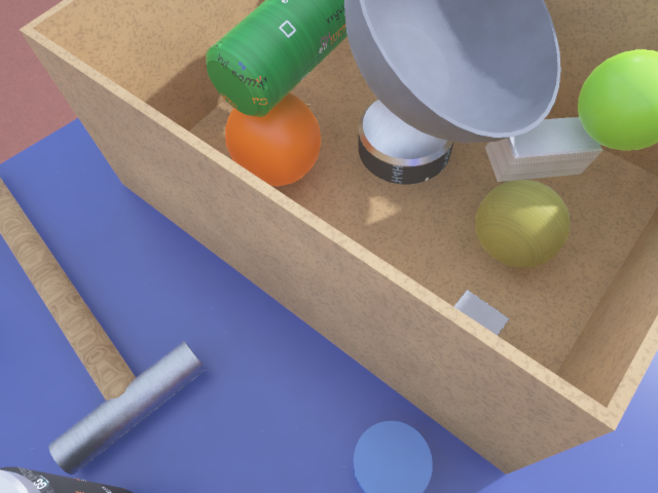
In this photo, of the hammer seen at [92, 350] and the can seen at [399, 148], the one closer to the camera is the hammer.
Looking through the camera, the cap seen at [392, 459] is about 13.4 inches away.
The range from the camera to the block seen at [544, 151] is 14.5 inches.
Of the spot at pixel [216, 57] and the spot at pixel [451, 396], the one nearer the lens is the spot at pixel [451, 396].
